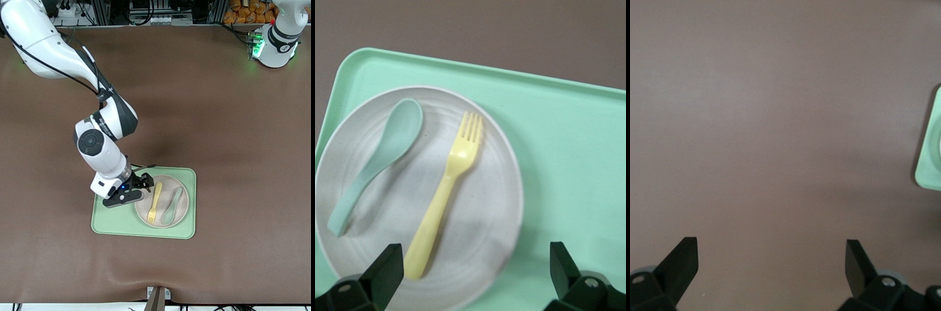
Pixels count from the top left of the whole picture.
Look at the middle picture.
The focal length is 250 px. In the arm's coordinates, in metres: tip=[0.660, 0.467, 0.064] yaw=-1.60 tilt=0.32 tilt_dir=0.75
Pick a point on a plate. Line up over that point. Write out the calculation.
Plate: pixel (478, 207)
Going straight down, the gripper lands at: (493, 233)
Gap right in the picture ≈ -0.015 m
Gap up in the picture ≈ 0.021 m
Picture right, in the arm's axes = (cos(yaw), sin(yaw)) = (cos(-1.60), sin(-1.60)) = (-0.029, -1.000)
Picture up, in the arm's axes = (-sin(yaw), cos(yaw)) = (1.000, -0.029)
Move = gap right · picture right + gap up · picture up = -0.015 · (-0.029, -1.000) + 0.021 · (1.000, -0.029) = (0.021, 0.014) m
Goal = tip + move = (0.660, 0.467) + (0.021, 0.014) = (0.681, 0.481) m
Distance to move = √(0.021² + 0.014²) = 0.025 m
Lined up before the move (within 0.02 m)? 0.025 ≥ 0.02, so no
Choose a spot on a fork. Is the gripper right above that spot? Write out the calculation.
Fork: pixel (444, 194)
Going straight down, the gripper lands at: (493, 233)
Gap right in the picture ≈ -0.043 m
Gap up in the picture ≈ 0.033 m
Picture right, in the arm's axes = (cos(yaw), sin(yaw)) = (cos(-1.60), sin(-1.60)) = (-0.029, -1.000)
Picture up, in the arm's axes = (-sin(yaw), cos(yaw)) = (1.000, -0.029)
Move = gap right · picture right + gap up · picture up = -0.043 · (-0.029, -1.000) + 0.033 · (1.000, -0.029) = (0.034, 0.042) m
Goal = tip + move = (0.660, 0.467) + (0.034, 0.042) = (0.694, 0.509) m
Distance to move = √(0.034² + 0.042²) = 0.054 m
Lined up (within 0.02 m)? 0.054 ≥ 0.02, so no
